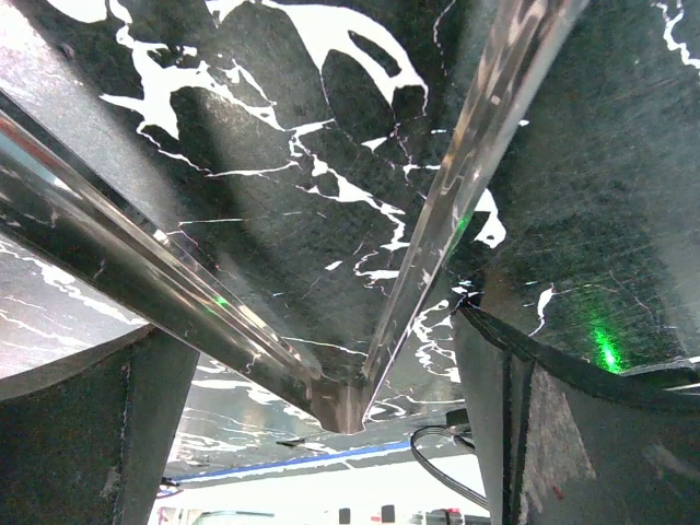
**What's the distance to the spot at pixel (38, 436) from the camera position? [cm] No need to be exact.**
7 cm

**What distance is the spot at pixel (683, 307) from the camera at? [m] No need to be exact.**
0.14 m

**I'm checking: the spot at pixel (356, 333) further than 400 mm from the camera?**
nope

